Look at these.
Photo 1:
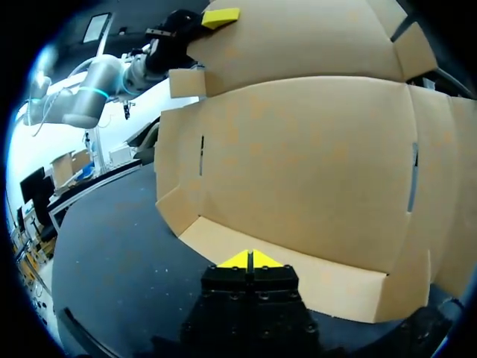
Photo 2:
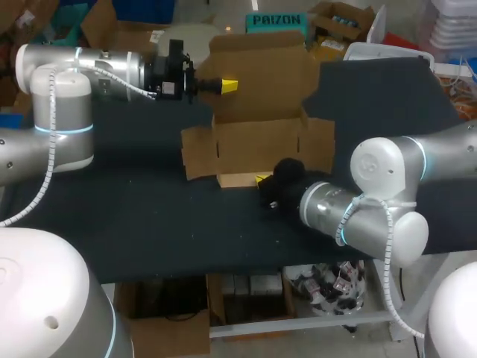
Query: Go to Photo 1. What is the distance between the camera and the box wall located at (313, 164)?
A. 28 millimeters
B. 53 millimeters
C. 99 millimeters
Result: C. 99 millimeters
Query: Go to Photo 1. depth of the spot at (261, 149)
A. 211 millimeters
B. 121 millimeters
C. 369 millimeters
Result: B. 121 millimeters
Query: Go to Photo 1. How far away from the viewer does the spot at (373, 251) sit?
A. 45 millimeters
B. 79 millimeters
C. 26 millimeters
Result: B. 79 millimeters
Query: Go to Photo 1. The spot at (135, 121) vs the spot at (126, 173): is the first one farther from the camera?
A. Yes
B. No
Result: A. Yes
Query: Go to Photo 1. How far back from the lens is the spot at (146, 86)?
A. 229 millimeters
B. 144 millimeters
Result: A. 229 millimeters
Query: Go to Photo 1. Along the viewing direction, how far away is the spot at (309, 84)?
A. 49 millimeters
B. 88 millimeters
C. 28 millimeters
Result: B. 88 millimeters
